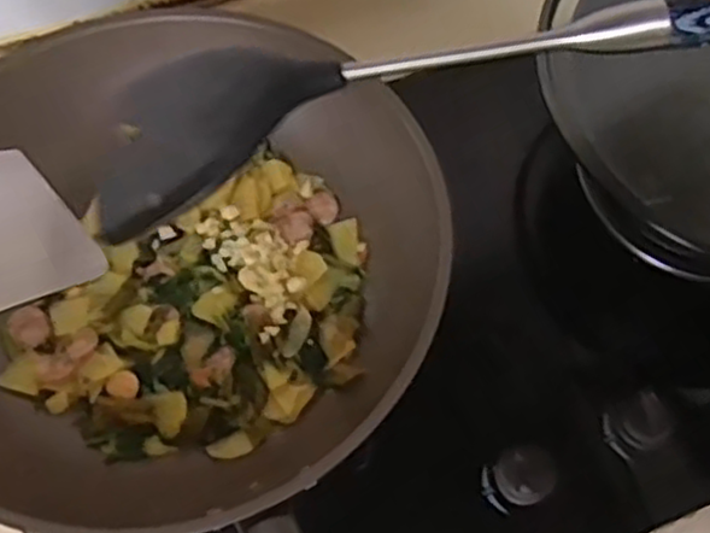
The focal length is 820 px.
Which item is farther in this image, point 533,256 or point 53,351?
point 533,256

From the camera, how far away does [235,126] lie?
37.0 centimetres

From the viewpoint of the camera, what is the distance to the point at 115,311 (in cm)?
55.9

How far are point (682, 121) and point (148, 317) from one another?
0.41 meters

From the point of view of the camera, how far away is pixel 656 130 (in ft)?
1.97

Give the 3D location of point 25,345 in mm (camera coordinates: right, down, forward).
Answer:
(-205, 51, 556)

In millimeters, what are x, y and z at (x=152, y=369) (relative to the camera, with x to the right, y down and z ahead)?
(-125, 66, 542)

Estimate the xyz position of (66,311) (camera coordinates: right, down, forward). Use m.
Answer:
(-0.185, 0.030, 0.570)

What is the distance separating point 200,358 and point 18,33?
31.6 cm

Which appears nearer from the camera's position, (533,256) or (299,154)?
(299,154)

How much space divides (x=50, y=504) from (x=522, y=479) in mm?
286

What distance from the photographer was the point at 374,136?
1.780ft

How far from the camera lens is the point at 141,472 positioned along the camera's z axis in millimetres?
515

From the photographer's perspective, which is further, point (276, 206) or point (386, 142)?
point (276, 206)

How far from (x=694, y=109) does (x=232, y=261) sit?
36.8cm

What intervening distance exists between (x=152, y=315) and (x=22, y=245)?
13.5 cm

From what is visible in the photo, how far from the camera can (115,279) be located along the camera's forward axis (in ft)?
1.88

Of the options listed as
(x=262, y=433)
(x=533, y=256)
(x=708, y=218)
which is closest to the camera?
(x=262, y=433)

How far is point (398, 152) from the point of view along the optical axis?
526 mm

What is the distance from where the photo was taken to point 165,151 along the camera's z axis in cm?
39.4

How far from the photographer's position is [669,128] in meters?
0.60

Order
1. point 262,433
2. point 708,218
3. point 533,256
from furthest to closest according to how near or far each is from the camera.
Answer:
point 533,256 → point 708,218 → point 262,433

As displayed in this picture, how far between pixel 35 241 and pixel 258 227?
170 mm
